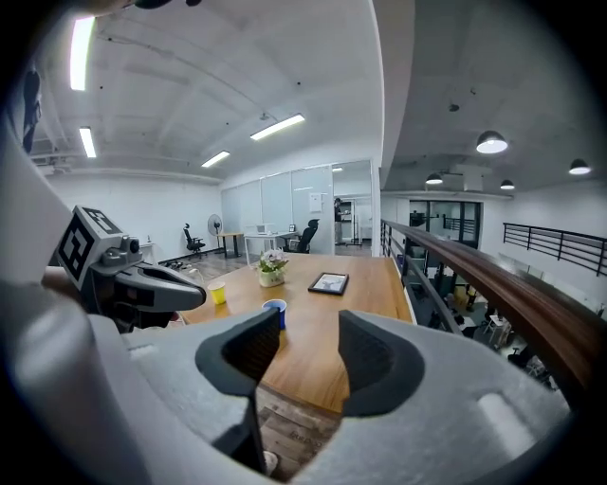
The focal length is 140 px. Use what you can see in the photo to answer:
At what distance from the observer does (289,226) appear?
3965 mm

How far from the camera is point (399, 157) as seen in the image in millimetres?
4061

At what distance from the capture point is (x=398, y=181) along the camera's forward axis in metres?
4.696

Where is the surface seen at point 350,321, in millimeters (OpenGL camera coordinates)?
(28, -53, -81)

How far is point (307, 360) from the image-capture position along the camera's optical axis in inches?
11.20

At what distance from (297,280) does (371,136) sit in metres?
3.600

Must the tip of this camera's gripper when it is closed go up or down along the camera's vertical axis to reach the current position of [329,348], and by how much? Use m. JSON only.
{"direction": "down", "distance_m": 0.238}

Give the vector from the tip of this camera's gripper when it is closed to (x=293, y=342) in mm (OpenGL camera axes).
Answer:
(-31, -239, -239)

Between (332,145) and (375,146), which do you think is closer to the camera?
(375,146)

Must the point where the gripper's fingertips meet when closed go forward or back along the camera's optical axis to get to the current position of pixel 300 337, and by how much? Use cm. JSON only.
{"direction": "forward", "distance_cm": 25.7}

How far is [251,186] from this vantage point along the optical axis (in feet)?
14.550

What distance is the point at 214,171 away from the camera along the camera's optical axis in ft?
15.896

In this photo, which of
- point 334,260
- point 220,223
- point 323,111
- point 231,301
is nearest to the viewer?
point 231,301

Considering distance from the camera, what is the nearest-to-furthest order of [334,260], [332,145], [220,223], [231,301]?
[231,301] → [334,260] → [332,145] → [220,223]

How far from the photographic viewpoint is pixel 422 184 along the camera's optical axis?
14.172ft

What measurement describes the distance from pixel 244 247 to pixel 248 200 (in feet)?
5.347

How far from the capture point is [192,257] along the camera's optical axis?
4259mm

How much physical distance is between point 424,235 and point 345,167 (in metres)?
3.685

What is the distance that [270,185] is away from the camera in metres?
4.107

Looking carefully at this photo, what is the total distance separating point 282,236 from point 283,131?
281.3 cm

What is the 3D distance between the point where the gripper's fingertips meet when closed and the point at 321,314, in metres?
0.425

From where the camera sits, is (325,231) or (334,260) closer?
(334,260)

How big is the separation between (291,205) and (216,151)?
10.516 ft

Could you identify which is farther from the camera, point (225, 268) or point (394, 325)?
point (225, 268)

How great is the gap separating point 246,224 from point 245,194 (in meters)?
1.052

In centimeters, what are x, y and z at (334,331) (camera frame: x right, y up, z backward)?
(8.2, -28.1, -38.2)

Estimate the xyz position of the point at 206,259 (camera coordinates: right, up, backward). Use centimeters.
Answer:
(-333.1, -70.4, -414.1)
